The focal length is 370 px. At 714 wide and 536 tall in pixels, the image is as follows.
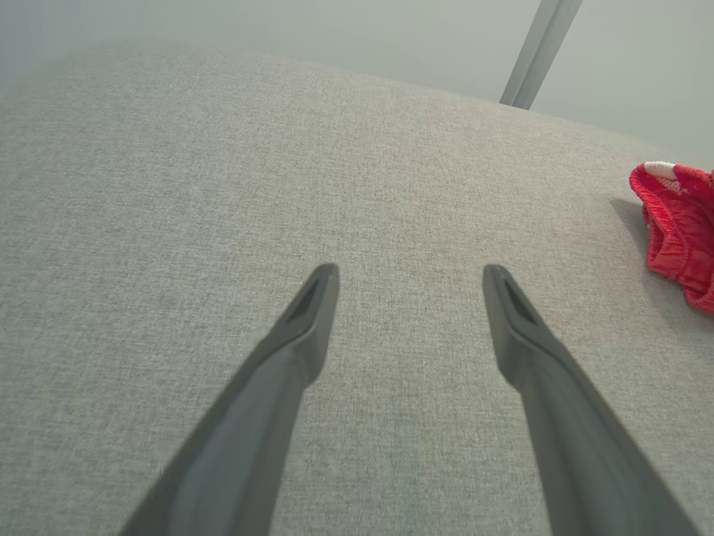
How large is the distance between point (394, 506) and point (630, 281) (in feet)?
0.65

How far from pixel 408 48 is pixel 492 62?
0.16 metres

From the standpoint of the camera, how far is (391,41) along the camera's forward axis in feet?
2.03

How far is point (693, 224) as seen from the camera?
215 millimetres

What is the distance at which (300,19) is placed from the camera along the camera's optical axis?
603 millimetres

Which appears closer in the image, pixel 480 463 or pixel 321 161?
pixel 480 463

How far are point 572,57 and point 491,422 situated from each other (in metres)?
0.75

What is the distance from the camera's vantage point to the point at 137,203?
0.21m

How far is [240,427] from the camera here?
6.5cm

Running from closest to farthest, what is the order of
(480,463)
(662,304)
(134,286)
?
(480,463)
(134,286)
(662,304)

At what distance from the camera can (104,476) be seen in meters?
0.13

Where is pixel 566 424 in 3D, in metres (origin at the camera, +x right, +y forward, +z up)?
(0.036, 0.059, -0.027)

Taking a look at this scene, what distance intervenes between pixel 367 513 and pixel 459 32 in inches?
27.93

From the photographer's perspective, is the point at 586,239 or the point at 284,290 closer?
the point at 284,290

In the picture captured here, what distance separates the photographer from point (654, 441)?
0.521 ft

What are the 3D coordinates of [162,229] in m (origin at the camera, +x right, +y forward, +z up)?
(-0.100, 0.198, 0.020)

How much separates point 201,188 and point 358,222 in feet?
0.31

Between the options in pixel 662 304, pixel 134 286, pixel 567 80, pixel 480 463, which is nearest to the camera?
pixel 480 463

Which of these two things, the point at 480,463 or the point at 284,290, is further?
the point at 284,290

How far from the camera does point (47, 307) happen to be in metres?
0.17

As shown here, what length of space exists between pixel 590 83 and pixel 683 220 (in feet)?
1.99

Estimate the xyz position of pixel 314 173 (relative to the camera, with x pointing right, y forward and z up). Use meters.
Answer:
(-0.027, 0.242, 0.063)

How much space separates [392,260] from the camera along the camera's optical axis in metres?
0.20
